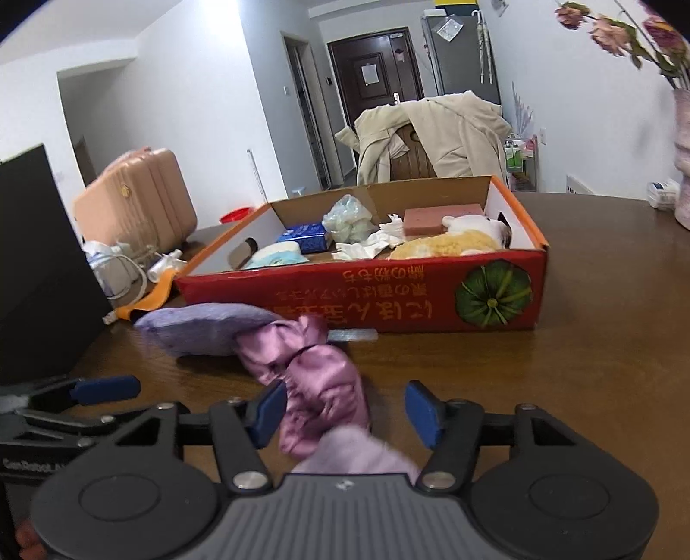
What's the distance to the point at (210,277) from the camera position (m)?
0.269 m

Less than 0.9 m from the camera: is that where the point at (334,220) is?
yep

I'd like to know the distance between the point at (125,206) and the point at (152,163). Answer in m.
0.106 m

